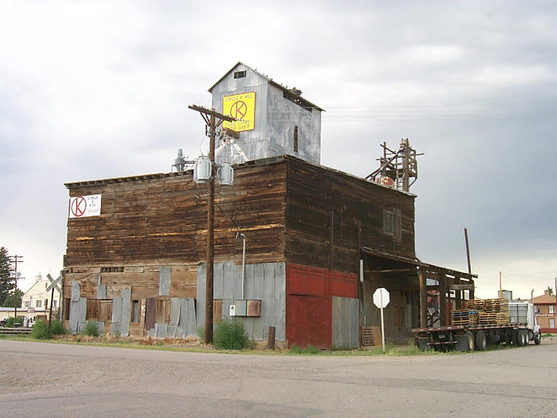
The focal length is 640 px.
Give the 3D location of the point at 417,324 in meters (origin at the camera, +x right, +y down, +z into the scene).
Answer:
(8.91, 7.40, 41.10)

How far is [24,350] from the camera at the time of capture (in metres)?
22.5

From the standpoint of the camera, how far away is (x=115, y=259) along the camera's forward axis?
3520cm

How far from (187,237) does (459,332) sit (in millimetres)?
14009

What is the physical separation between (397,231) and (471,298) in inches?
241

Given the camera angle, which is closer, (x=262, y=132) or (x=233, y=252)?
(x=233, y=252)

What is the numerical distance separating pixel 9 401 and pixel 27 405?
0.78 m

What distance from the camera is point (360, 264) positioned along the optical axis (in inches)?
1335

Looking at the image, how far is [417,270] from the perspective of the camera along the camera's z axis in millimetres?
33663

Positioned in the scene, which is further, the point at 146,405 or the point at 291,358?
the point at 291,358

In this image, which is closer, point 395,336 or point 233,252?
point 233,252

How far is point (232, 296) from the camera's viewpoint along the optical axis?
3054cm

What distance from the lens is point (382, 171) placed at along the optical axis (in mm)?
58466

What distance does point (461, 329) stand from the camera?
1068 inches

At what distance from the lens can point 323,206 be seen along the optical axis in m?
32.1

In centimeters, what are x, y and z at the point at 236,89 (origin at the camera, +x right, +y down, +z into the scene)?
(-275, -794, 4260)

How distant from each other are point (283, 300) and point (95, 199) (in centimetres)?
1405

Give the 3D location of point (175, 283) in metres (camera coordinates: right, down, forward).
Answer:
(-5.16, 3.75, 32.46)

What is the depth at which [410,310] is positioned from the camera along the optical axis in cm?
4046

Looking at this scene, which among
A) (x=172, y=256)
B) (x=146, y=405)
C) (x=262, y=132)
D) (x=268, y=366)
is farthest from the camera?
(x=262, y=132)

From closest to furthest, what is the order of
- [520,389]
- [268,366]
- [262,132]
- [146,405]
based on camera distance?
[146,405], [520,389], [268,366], [262,132]

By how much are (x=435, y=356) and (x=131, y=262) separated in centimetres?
1763

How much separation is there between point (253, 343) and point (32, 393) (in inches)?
694
